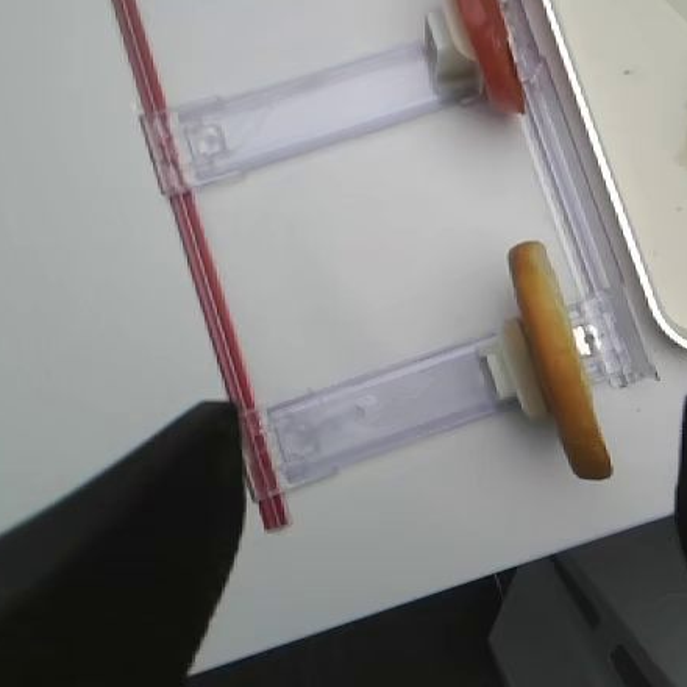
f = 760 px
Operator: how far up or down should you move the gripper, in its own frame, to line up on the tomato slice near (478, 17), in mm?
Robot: Move 55 mm up.
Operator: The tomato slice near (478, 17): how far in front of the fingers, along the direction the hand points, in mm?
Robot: Approximately 213 mm.
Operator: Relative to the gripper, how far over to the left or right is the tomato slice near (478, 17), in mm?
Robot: Around 10 mm right.
